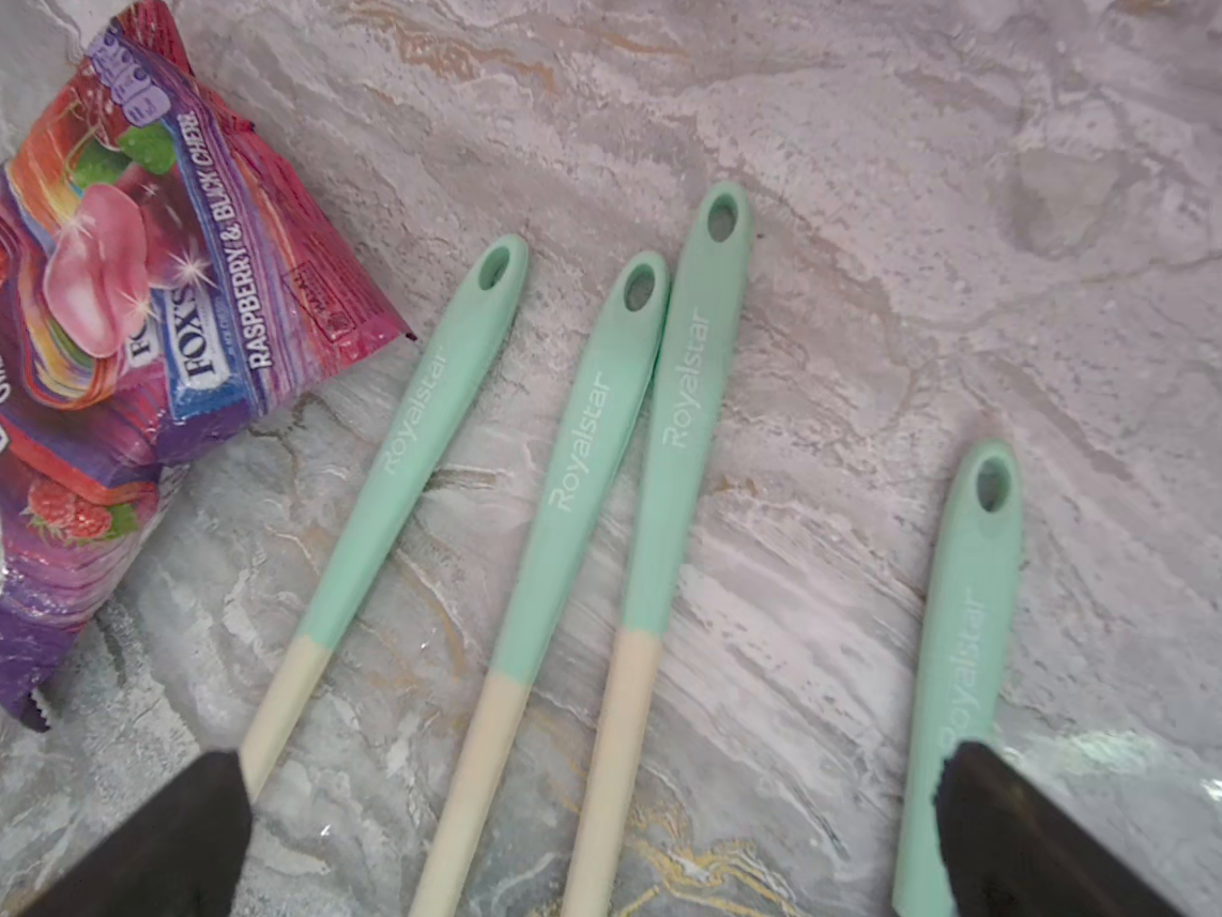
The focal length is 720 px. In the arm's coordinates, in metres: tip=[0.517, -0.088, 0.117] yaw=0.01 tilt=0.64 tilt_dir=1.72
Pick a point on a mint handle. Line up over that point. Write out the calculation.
Mint handle: at (967, 622)
Going straight down, the gripper lands at: (631, 646)
Offset right in the picture ≈ 0.081 m
Offset up in the picture ≈ 0.007 m
Picture right, in the arm's axes = (cos(yaw), sin(yaw)) = (cos(0.01), sin(0.01)) = (1.000, 0.010)
Picture up, in the arm's axes = (-sin(yaw), cos(yaw)) = (-0.010, 1.000)
Move = offset right × picture right + offset up × picture up = 0.081 × (1.000, 0.010) + 0.007 × (-0.010, 1.000) = (0.081, 0.008) m
Goal = tip + move = (0.517, -0.088) + (0.081, 0.008) = (0.598, -0.080) m
Length of the move = √(0.081² + 0.008²) = 0.081 m
Lined up before moving (within 0.02 m)? 0.081 ≥ 0.02, so no
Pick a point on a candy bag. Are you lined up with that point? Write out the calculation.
Candy bag: at (74, 344)
Going straight down, the gripper lands at: (631, 646)
Offset right in the picture ≈ -0.142 m
Offset up in the picture ≈ 0.072 m
Picture right, in the arm's axes = (cos(yaw), sin(yaw)) = (cos(0.01), sin(0.01)) = (1.000, 0.010)
Picture up, in the arm's axes = (-sin(yaw), cos(yaw)) = (-0.010, 1.000)
Move = offset right × picture right + offset up × picture up = -0.142 × (1.000, 0.010) + 0.072 × (-0.010, 1.000) = (-0.143, 0.071) m
Goal = tip + move = (0.517, -0.088) + (-0.143, 0.071) = (0.374, -0.017) m
Length of the move = √((-0.143)² + 0.071²) = 0.160 m
Lined up (within 0.02 m)? 0.160 ≥ 0.02, so no
